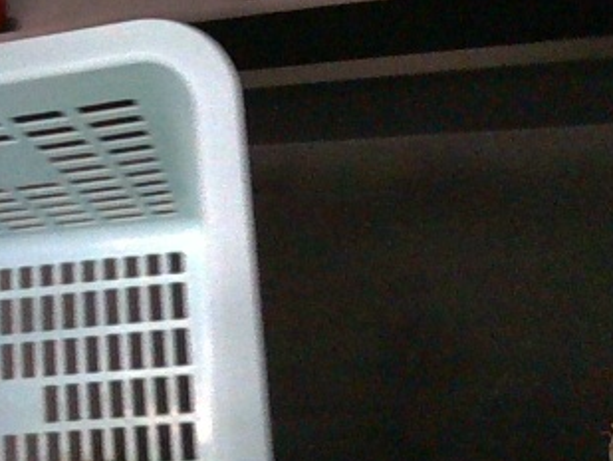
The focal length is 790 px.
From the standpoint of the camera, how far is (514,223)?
61.0cm

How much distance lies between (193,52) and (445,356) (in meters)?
0.34

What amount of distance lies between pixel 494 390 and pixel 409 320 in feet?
0.26

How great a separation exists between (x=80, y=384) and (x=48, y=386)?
22mm

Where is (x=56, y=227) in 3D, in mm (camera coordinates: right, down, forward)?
(-148, -2, 455)

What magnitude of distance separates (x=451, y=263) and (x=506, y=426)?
0.13 meters

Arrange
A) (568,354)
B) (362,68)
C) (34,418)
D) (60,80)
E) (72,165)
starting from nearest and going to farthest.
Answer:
(60,80) < (72,165) < (34,418) < (568,354) < (362,68)

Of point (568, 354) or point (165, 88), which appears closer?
point (165, 88)

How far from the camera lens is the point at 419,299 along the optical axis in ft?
1.93

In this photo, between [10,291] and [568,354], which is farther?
[568,354]

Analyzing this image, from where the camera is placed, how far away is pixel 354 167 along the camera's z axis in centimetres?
67.5

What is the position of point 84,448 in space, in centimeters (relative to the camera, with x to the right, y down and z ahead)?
(-13.0, 12.8, 45.1)

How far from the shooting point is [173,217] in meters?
0.46

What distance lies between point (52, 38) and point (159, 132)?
64mm

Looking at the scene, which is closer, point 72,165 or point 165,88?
point 165,88

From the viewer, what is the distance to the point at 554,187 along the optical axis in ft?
2.04

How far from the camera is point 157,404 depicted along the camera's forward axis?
463 mm

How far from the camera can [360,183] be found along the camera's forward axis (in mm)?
664

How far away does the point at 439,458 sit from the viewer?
1.687 ft

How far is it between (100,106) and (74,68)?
26 mm

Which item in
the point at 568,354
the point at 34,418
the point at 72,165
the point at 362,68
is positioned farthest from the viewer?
the point at 362,68

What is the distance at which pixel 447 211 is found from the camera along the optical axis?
2.066 feet

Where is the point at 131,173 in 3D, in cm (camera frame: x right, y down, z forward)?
(-8.6, -2.8, 38.2)
